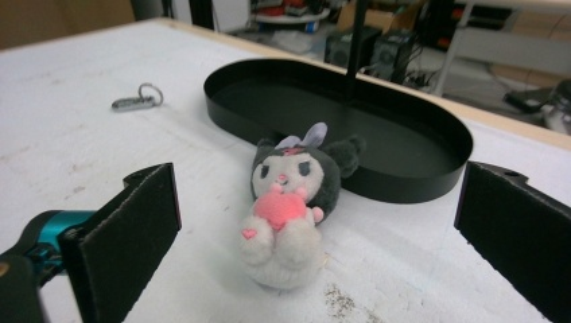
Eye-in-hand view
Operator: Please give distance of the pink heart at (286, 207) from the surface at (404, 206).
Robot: 4.9 inches
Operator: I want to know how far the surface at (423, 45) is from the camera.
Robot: 98.1 inches
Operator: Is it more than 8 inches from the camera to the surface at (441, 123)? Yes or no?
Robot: yes
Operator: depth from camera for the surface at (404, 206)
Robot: 9.4 inches
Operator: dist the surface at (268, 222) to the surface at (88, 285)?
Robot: 4.4 inches
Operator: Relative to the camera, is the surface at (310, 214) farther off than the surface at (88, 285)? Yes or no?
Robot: yes
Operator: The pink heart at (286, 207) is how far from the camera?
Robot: 6.5 inches
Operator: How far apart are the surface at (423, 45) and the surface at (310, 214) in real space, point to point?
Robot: 109.8 inches
